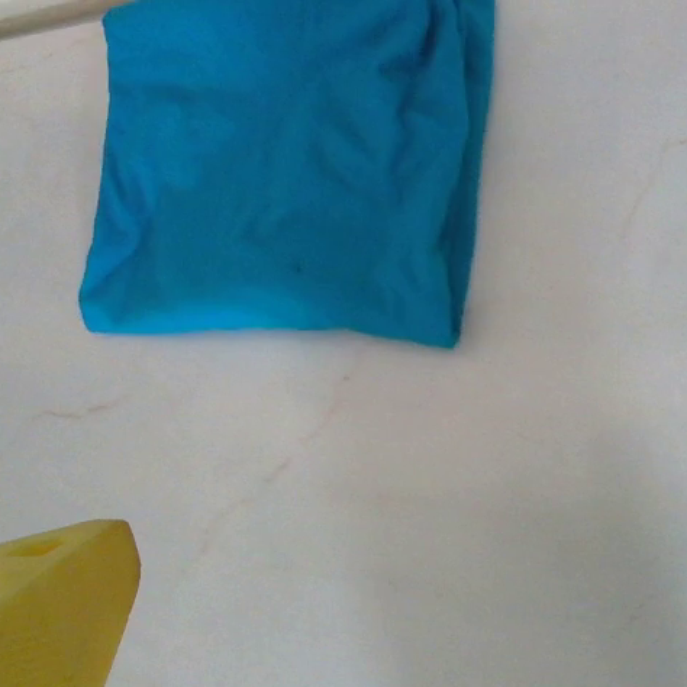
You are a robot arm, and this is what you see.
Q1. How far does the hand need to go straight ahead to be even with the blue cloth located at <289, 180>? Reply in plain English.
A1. Along the gripper's pointing direction, the blue cloth located at <289, 180> lies ahead of the fingertips by 239mm.

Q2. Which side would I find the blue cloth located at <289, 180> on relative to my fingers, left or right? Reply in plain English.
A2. From the hand's current position, the blue cloth located at <289, 180> is to the left.

